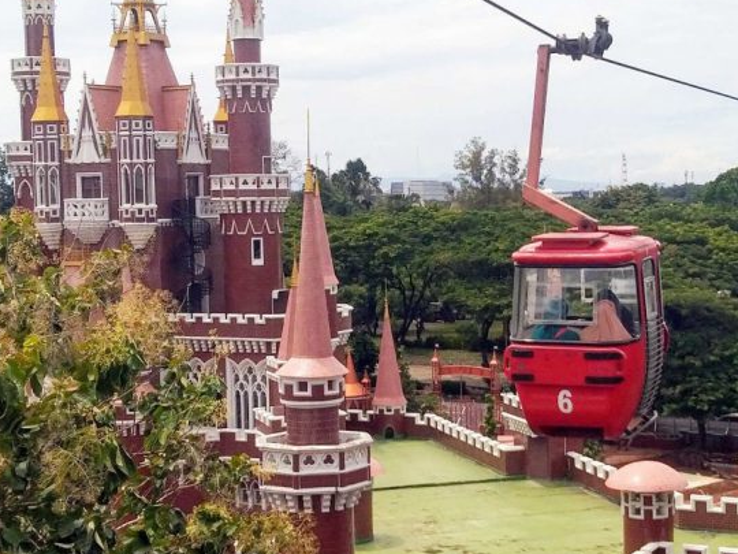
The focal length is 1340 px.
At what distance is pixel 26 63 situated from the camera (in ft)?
152

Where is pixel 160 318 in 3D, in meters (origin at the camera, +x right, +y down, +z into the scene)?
(-2.10, 0.42, 13.72)

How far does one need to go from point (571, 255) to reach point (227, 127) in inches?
1062

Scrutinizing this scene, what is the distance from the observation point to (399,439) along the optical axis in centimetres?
3796

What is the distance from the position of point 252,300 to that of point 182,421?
2961 centimetres

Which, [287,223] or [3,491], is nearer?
[3,491]

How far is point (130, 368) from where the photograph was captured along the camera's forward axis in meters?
13.1

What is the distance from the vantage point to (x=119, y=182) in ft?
140

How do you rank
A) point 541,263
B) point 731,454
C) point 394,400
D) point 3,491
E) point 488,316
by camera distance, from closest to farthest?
point 3,491, point 541,263, point 394,400, point 731,454, point 488,316

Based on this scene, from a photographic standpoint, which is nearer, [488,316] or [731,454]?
[731,454]

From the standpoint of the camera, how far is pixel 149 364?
13700mm

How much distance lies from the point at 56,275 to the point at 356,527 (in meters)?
13.9

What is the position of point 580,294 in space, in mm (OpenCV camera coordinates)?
(3040, 254, 19178)

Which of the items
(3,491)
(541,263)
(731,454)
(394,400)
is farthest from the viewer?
(731,454)

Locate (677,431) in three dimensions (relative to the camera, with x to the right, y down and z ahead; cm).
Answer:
(1297, 649, 5559)

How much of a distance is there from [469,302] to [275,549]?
52029mm

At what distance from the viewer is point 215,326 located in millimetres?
40792

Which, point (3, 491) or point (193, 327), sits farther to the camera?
point (193, 327)

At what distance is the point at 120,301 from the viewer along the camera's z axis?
14.3 metres

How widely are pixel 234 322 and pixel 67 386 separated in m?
28.3

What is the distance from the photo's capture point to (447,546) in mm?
26227

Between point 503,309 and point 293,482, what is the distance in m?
43.9

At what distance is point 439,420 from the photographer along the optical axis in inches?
1479
